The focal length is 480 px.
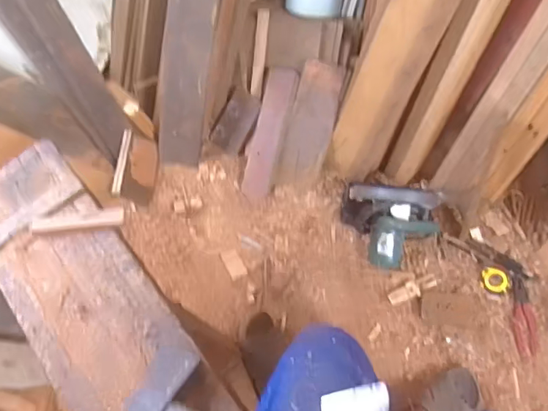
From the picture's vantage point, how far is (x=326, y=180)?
1422mm

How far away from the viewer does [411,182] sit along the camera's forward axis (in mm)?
1401

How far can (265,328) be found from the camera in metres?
1.24

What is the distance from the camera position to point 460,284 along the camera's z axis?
127.2cm

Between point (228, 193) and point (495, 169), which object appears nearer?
point (495, 169)

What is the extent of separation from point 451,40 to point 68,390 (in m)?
0.99

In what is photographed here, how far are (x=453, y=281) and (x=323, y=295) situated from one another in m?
0.35

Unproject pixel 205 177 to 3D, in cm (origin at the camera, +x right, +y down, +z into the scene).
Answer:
(-20.6, -8.5, 145.0)

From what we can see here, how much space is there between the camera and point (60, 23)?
48.72 inches

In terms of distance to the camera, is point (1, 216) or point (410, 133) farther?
point (410, 133)

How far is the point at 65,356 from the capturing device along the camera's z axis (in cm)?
68.1

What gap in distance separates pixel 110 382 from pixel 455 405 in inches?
32.61

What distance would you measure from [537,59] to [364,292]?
2.254 feet

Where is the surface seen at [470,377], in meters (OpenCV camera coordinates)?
(0.476, 0.415, 1.172)

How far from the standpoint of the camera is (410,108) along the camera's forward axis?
1.23m

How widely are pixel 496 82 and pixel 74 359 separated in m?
1.02

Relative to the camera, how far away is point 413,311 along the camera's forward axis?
1.26 metres

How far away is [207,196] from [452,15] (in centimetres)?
79.9

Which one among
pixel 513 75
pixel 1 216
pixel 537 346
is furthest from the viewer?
pixel 537 346

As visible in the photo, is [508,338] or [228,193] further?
[228,193]

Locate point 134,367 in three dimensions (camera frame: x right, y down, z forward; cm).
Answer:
(-19.0, 22.2, 66.0)

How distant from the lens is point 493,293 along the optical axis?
1.25 m

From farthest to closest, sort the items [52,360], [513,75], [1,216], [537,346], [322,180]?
[322,180] > [537,346] > [513,75] > [1,216] > [52,360]
